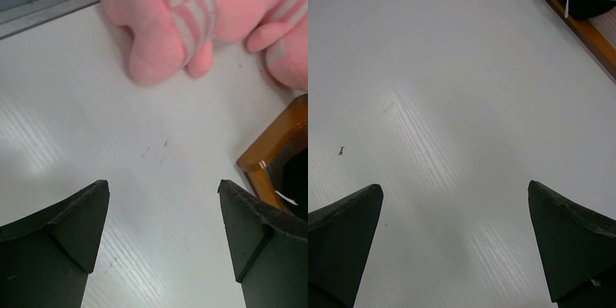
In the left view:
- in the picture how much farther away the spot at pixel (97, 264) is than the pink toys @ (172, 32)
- 3.3 centimeters.
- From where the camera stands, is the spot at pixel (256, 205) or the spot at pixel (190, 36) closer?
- The spot at pixel (256, 205).
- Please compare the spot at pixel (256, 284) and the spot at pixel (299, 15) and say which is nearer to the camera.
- The spot at pixel (256, 284).
